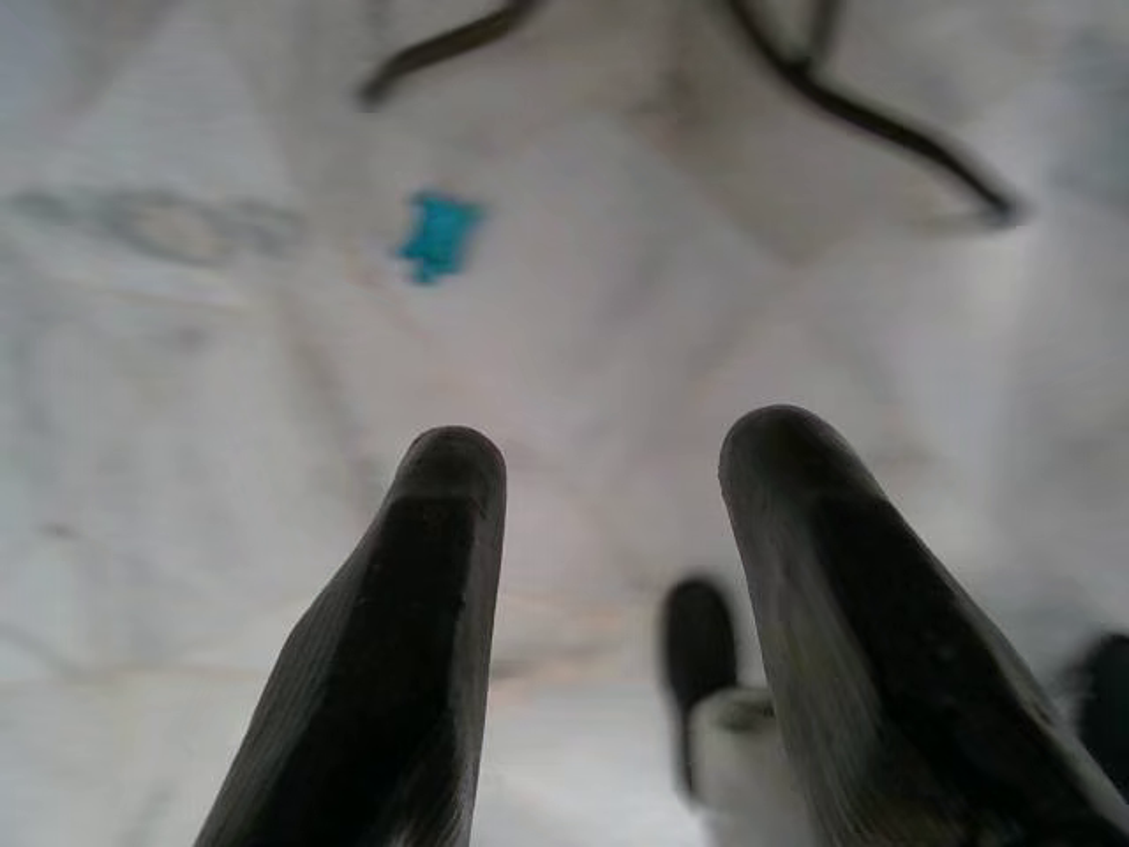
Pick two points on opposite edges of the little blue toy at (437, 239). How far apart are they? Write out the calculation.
Real size ≈ 9.2 cm
Endpoints: (424, 285), (450, 197)
Apparent size = √((450 − 424)² + (285 − 197)²) = 92 px
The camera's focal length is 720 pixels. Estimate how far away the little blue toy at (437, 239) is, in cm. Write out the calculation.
Distance from the camera = focal length × real size / apparent size = 720 × 9.2 / 92 = 72.0 cm
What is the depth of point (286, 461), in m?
0.738
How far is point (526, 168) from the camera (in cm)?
73.3
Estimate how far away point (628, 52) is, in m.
0.742
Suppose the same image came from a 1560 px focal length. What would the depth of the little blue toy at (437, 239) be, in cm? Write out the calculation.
Distance from the camera = focal length × real size / apparent size = 1560 × 9.2 / 92 = 156.0 cm
